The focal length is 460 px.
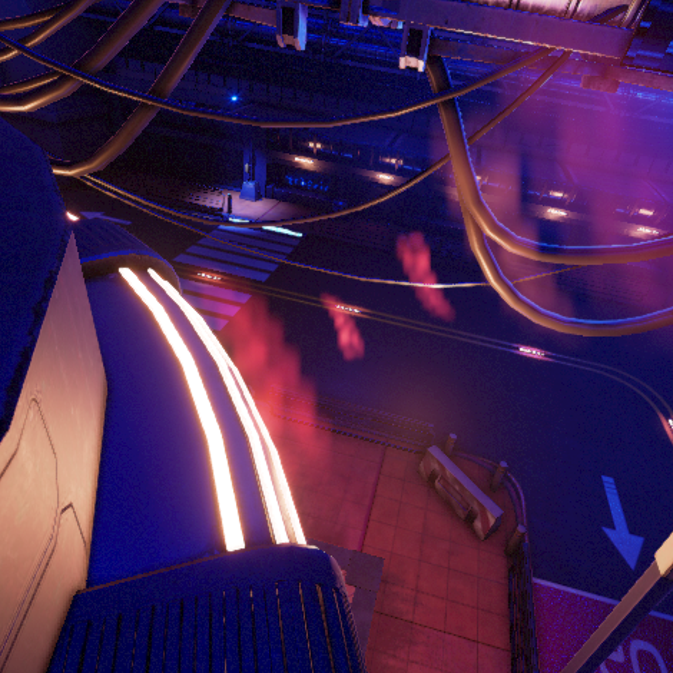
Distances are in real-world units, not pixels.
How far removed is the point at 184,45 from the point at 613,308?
23.9 m

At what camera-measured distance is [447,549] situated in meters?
11.5

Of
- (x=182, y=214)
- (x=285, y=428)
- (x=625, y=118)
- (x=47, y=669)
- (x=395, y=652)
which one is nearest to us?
(x=47, y=669)

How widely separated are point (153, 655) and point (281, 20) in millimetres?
4251

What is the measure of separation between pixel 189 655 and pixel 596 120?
2739 centimetres

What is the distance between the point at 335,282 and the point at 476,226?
16860 mm

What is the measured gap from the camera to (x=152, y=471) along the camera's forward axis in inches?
62.0

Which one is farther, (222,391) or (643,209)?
(643,209)

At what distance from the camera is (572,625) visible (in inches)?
411

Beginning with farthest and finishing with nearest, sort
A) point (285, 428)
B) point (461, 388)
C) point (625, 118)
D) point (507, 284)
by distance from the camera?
point (625, 118) → point (461, 388) → point (285, 428) → point (507, 284)

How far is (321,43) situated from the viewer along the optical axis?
72.7 ft

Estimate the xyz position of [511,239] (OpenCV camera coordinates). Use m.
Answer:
(1.98, -1.09, 4.92)

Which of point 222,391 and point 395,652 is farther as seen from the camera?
point 395,652

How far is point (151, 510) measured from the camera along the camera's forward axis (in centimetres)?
147

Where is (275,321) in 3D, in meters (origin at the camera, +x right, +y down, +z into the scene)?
(-2.38, -0.68, 18.90)

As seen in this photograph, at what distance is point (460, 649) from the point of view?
9.78 meters

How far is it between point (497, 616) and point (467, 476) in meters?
3.66

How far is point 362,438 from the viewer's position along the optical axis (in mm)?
14023

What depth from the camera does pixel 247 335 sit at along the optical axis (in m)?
18.0

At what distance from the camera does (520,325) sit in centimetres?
2037

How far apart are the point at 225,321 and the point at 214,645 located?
59.0 ft

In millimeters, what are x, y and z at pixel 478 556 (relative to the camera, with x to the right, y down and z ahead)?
(3549, 5362, 11387)
